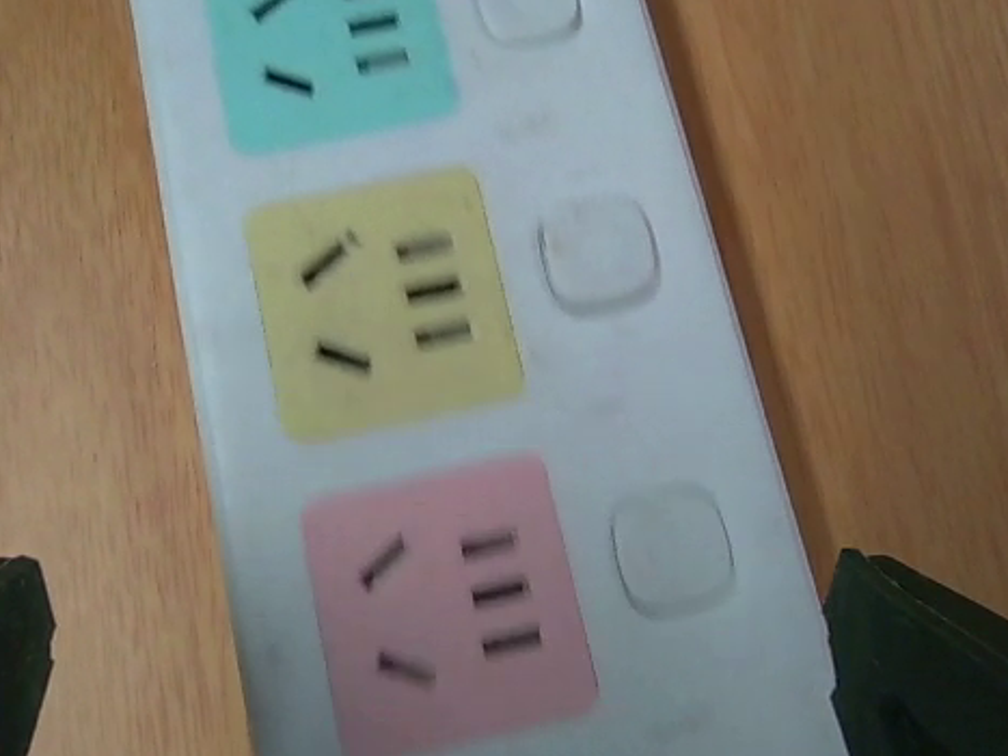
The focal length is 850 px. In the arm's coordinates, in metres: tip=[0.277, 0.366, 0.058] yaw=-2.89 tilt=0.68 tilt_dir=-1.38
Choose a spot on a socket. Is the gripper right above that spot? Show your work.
Socket: pixel (443, 586)
Going straight down, the gripper lands at: (429, 588)
Error right in the picture ~ 0.002 m
Error up in the picture ~ 0.000 m
Picture right, in the arm's axes = (cos(yaw), sin(yaw)) = (cos(-2.89), sin(-2.89)) = (-0.969, -0.249)
Picture up, in the arm's axes = (-sin(yaw), cos(yaw)) = (0.249, -0.969)
Move = error right * picture right + error up * picture up = 0.002 * (-0.969, -0.249) + 0.000 * (0.249, -0.969) = (-0.002, 0.000) m
Target = tip + move = (0.277, 0.366) + (-0.002, 0.000) = (0.275, 0.366) m
Length of the move = sqrt((-0.002)**2 + 0.000**2) = 0.002 m
Lined up (within 0.02 m)? 0.002 < 0.02, so yes
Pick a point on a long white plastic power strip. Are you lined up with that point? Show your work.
Long white plastic power strip: pixel (525, 603)
Going straight down, the gripper lands at: (429, 588)
Error right in the picture ~ 0.013 m
Error up in the picture ~ -0.002 m
Picture right, in the arm's axes = (cos(yaw), sin(yaw)) = (cos(-2.89), sin(-2.89)) = (-0.969, -0.249)
Picture up, in the arm's axes = (-sin(yaw), cos(yaw)) = (0.249, -0.969)
Move = error right * picture right + error up * picture up = 0.013 * (-0.969, -0.249) + (-0.002) * (0.249, -0.969) = (-0.013, -0.001) m
Target = tip + move = (0.277, 0.366) + (-0.013, -0.001) = (0.264, 0.365) m
Length of the move = sqrt((-0.013)**2 + (-0.001)**2) = 0.013 m
Lined up (within 0.02 m)? 0.013 < 0.02, so yes
